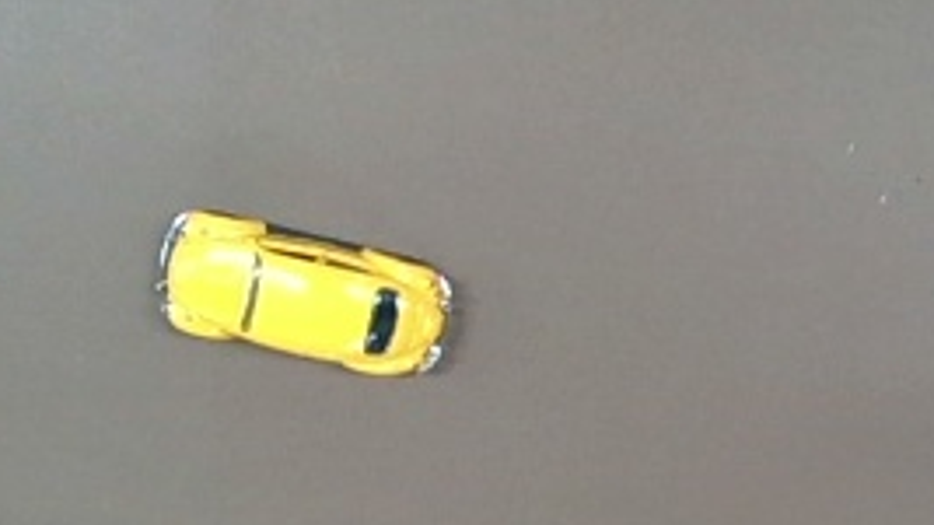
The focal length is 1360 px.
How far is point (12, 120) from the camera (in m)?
0.53
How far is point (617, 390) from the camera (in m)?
0.54
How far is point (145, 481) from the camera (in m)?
0.55
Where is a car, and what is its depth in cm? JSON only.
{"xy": [309, 292], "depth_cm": 50.7}
